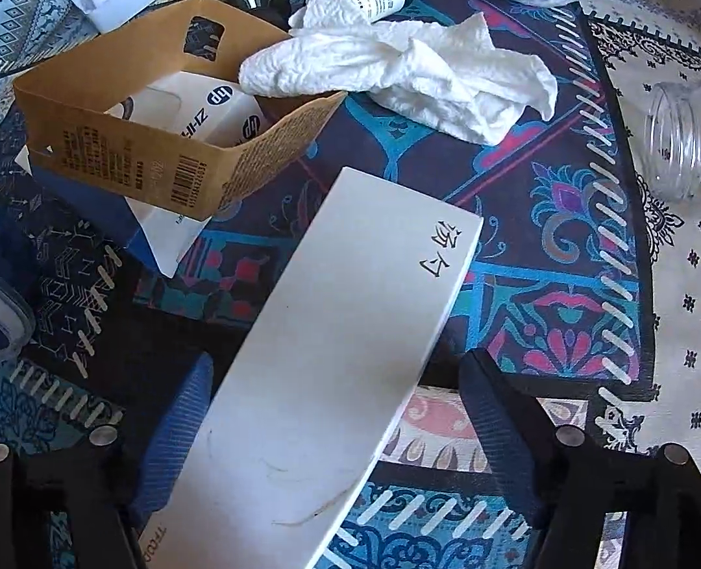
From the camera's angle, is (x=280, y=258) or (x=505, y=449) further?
(x=280, y=258)

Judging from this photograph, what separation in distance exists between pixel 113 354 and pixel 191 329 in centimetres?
3.5

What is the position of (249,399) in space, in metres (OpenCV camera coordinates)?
(-0.027, 0.031, 0.102)

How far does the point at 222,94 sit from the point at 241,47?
1.9 cm

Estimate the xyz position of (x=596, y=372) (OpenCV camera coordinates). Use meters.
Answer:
(0.077, 0.029, 0.107)

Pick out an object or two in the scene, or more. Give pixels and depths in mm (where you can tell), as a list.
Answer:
- clear jar (697,145)
- long white box (325,395): 101 mm
- crumpled white tissue (409,72): 106 mm
- brown carton (162,137): 83 mm

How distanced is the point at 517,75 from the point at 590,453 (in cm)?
12.8

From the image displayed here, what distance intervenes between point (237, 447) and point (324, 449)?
23 millimetres

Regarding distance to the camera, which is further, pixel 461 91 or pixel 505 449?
pixel 461 91

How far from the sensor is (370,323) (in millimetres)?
107

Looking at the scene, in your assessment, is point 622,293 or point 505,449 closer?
point 505,449

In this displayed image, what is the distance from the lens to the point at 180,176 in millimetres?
96

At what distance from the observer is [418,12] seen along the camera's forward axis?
16.5cm

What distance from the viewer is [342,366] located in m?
0.103

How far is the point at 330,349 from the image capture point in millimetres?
105

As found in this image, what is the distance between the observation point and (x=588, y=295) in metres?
0.115

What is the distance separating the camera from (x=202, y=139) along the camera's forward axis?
0.115 metres

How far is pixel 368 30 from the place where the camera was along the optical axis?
0.118 m
